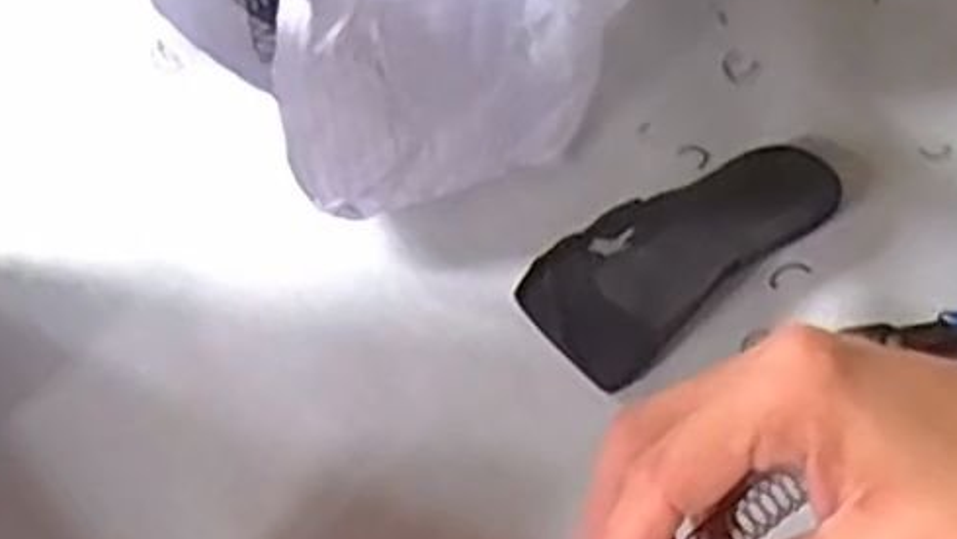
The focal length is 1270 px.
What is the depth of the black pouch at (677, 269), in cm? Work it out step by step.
Edge pixels: (558, 353), (802, 146)
Physical size ≈ 11.6 cm
Size in pixels = √((802 - 558)² + (353 - 146)²) = 320 px
Depth = focal length · physical size / size in pixels = 1270 · 11.6 / 320 = 46.0 cm
